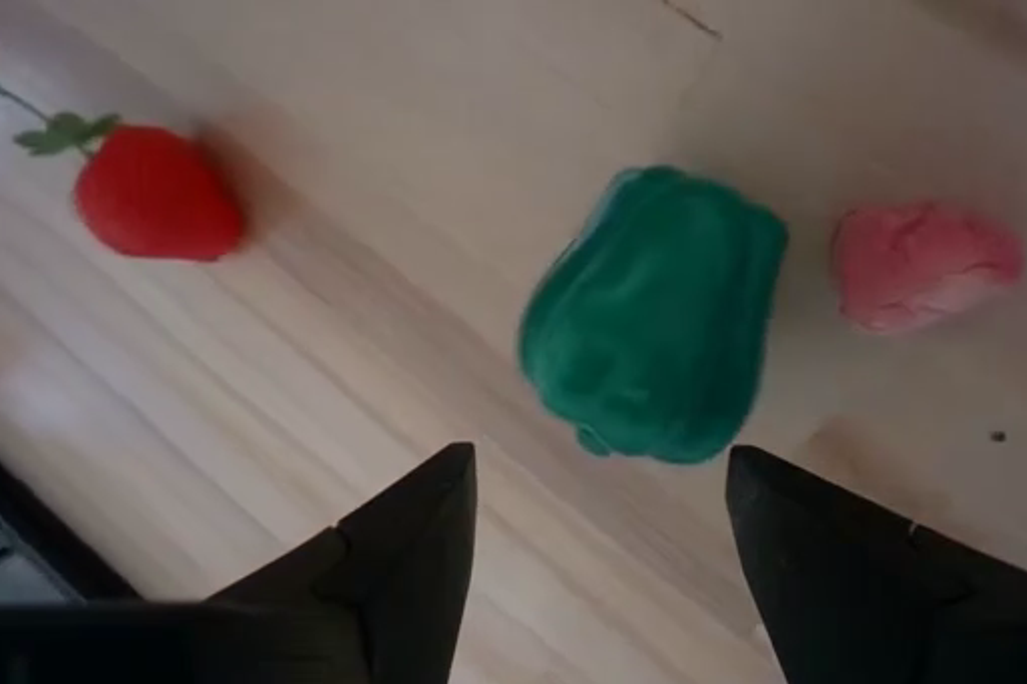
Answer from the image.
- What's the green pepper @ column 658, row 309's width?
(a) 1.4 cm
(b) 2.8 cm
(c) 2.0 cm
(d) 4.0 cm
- d
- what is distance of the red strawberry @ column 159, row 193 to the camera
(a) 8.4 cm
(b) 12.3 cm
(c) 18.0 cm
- c
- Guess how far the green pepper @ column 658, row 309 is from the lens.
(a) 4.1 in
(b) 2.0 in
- a
